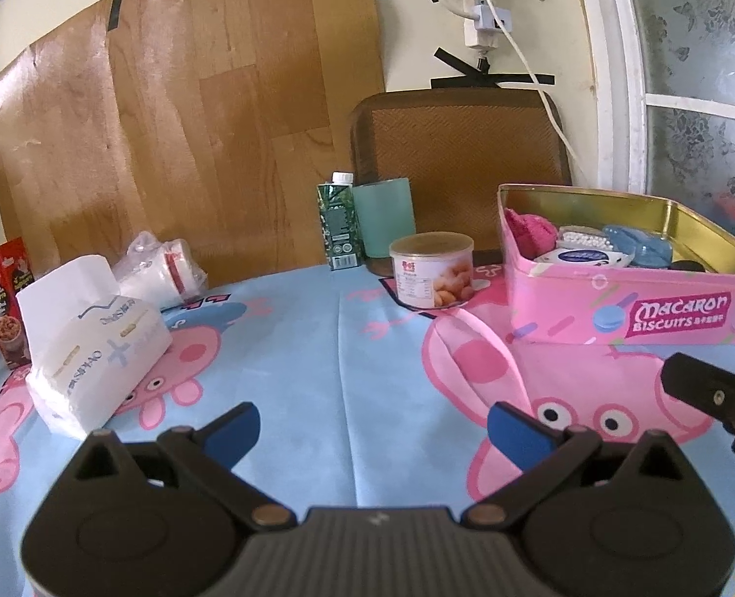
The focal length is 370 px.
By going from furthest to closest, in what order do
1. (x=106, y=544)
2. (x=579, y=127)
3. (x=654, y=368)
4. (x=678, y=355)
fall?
(x=579, y=127) → (x=654, y=368) → (x=678, y=355) → (x=106, y=544)

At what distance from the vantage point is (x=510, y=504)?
58 millimetres

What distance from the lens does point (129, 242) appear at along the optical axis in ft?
1.645

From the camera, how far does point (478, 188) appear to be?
0.522 metres

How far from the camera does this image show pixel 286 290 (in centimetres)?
43.6

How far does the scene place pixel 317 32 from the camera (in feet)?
1.319

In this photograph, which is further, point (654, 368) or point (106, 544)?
point (654, 368)

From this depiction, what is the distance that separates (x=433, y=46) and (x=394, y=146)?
0.592 ft

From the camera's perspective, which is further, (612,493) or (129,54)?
(129,54)

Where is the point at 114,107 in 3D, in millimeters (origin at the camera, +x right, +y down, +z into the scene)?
(-390, -300, 401)

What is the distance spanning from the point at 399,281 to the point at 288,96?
31.8cm

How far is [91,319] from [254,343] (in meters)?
0.164

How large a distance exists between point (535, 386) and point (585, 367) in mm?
48

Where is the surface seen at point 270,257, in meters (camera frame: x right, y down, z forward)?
(-0.149, -0.064, 0.546)

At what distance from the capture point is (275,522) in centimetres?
5.5

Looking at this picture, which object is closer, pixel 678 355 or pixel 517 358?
pixel 678 355

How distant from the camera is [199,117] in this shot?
43.9 centimetres

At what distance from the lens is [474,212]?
1.752 ft

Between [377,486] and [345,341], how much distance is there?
0.148 metres

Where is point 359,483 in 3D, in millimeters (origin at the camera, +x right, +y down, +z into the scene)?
(-5, 99, 178)

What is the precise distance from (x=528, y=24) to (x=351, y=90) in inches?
13.29

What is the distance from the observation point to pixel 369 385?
25.0 centimetres

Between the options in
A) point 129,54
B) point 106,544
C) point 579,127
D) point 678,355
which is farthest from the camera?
point 579,127
